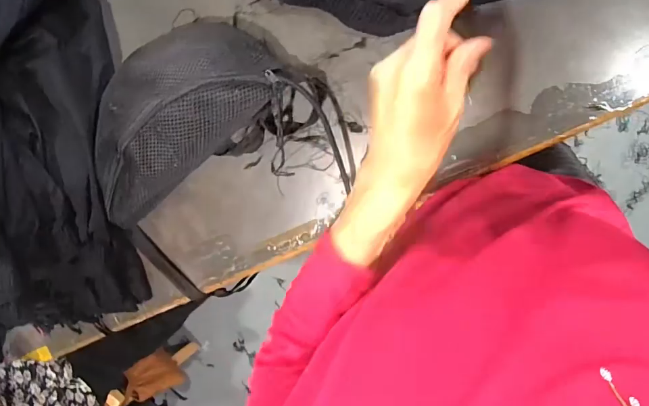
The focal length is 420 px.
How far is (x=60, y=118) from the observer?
0.389 metres

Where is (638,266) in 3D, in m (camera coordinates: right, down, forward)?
(0.167, 0.035, 0.175)

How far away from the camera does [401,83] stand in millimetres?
230

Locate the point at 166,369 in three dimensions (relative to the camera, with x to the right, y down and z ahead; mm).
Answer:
(-570, 567, 1304)

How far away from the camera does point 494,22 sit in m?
0.343

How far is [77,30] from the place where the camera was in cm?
41.3

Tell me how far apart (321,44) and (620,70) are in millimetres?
300

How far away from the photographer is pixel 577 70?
0.330 metres

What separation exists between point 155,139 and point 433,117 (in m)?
0.260

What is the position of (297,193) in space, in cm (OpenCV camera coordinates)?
(-2.8, -0.9, 43.1)

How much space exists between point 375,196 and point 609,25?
0.301 metres

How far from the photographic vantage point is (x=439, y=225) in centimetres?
33.3

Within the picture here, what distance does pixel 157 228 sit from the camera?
0.491 metres

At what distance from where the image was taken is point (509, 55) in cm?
34.7

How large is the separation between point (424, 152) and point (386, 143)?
2.4 cm

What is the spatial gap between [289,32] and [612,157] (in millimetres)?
1049

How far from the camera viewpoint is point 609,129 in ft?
3.182
